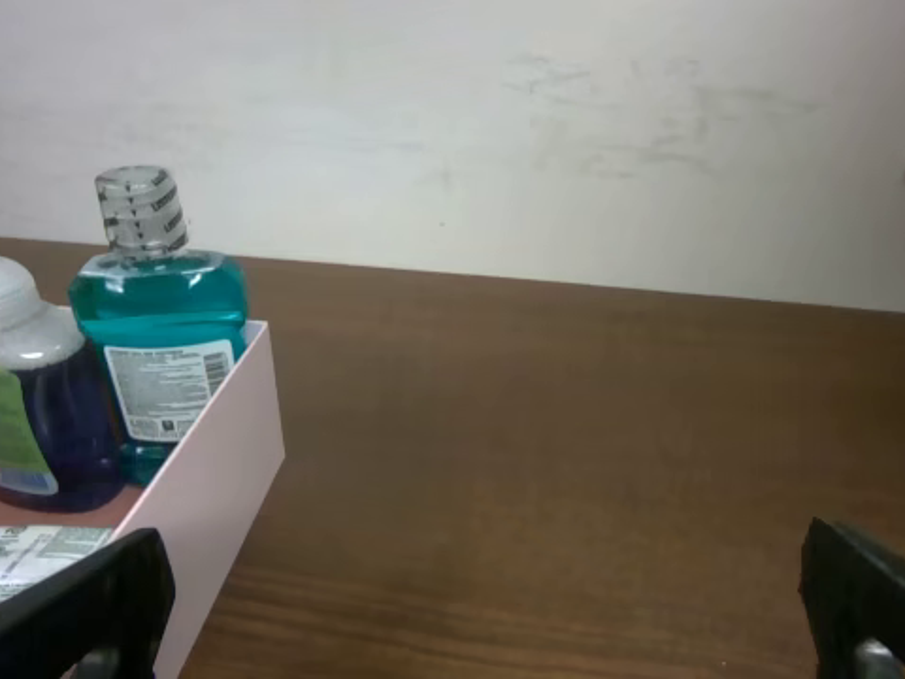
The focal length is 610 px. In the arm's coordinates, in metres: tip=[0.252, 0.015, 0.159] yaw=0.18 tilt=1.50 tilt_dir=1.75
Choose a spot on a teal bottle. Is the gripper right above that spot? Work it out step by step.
Teal bottle: pixel (157, 293)
Spot straight below the gripper: below the picture
Offset right in the picture ≈ -0.139 m
Offset up in the picture ≈ 0.185 m
Picture right, in the arm's axes = (cos(yaw), sin(yaw)) = (cos(0.18), sin(0.18)) = (0.984, 0.179)
Picture up, in the arm's axes = (-sin(yaw), cos(yaw)) = (-0.179, 0.984)
Move = offset right × picture right + offset up × picture up = -0.139 × (0.984, 0.179) + 0.185 × (-0.179, 0.984) = (-0.170, 0.157) m
Target = tip + move = (0.252, 0.015) + (-0.170, 0.157) = (0.082, 0.172) m
Length of the move = √((-0.170)² + 0.157²) = 0.231 m
Lined up (within 0.02 m)? 0.231 ≥ 0.02, so no
